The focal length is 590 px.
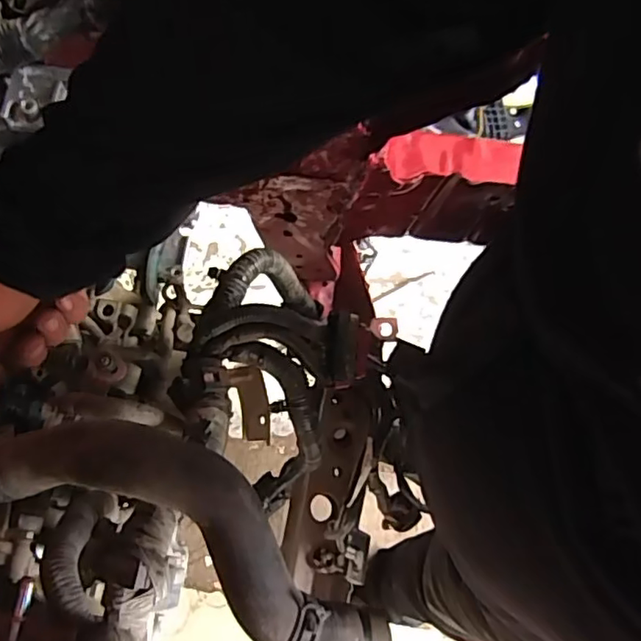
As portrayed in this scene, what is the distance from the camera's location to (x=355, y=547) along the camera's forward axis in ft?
2.352

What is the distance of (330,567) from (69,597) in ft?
1.517

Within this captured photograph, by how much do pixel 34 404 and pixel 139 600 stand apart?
0.562ft

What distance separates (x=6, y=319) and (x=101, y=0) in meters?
0.325

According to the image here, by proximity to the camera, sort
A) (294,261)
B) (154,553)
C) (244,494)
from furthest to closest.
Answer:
(294,261), (154,553), (244,494)

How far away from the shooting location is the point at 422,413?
15.39 inches

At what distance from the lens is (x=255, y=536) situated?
34.1 centimetres

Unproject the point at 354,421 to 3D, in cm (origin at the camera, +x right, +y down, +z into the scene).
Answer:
(3.6, 14.5, 83.9)

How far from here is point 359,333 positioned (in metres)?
0.644

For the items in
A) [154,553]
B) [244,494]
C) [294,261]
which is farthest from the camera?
[294,261]

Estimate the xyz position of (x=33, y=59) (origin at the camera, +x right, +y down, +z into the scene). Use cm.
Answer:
(-27.7, -24.6, 52.8)

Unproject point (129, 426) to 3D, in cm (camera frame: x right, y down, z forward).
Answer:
(-12.1, 6.7, 34.4)

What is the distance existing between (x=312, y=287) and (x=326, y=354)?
0.286m

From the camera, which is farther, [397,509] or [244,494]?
[397,509]

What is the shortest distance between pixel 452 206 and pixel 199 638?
3.480ft

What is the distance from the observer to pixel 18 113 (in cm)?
52.2

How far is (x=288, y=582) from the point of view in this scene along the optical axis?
0.340m

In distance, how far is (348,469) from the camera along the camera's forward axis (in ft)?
2.685

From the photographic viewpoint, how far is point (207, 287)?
142.7 centimetres

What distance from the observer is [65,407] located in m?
0.441

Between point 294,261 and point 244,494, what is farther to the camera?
point 294,261

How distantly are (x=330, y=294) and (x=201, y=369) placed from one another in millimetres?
387

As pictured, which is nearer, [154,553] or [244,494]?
[244,494]
